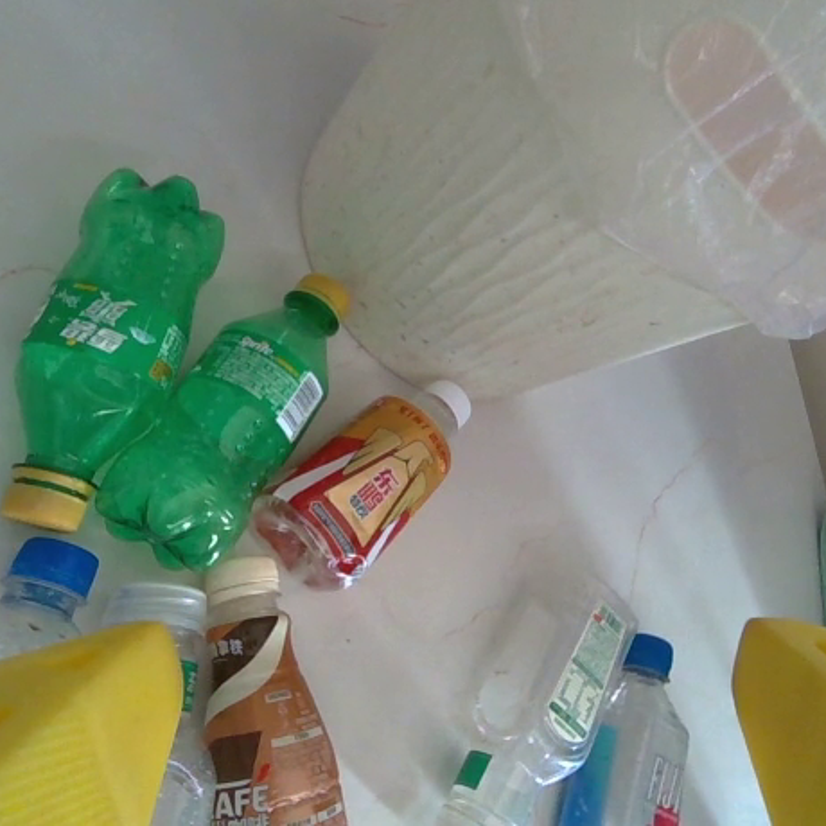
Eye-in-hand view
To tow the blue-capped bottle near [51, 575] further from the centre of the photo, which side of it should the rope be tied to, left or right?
left
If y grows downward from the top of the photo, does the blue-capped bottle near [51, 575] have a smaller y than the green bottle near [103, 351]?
no
